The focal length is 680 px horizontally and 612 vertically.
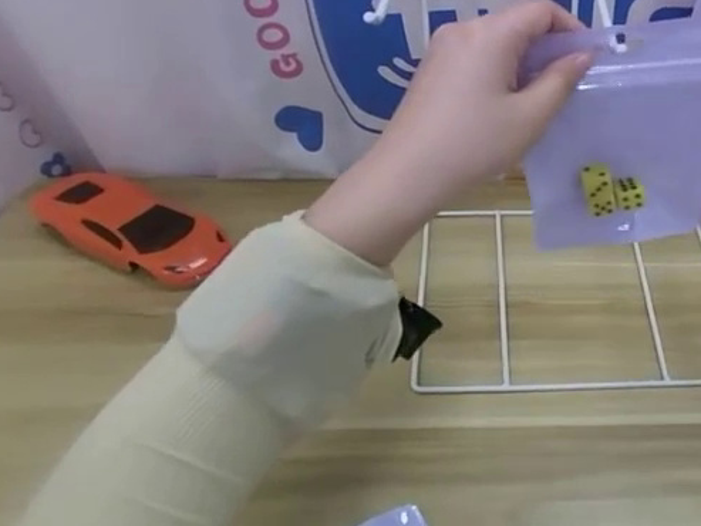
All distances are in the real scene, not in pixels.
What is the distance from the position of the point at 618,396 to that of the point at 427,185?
0.962 ft

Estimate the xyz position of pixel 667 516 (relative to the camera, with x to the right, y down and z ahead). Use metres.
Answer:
(0.196, 0.181, 0.401)

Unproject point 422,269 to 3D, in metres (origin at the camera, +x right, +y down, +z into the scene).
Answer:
(0.060, 0.007, 0.592)

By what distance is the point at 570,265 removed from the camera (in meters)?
0.57

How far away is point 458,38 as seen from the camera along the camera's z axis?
275 mm

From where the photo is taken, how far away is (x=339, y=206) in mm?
278

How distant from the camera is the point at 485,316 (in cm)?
54.5

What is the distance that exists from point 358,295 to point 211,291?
0.06 metres

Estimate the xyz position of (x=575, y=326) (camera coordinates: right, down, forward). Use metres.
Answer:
(0.175, 0.057, 0.522)

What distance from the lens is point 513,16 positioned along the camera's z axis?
0.27 metres

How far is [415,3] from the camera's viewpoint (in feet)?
1.66

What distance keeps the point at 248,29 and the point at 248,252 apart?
36.5cm

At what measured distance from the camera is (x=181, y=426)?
0.27m

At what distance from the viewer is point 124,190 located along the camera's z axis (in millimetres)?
655

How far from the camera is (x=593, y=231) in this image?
36.7cm

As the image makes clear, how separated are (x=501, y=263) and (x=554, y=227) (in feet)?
0.71
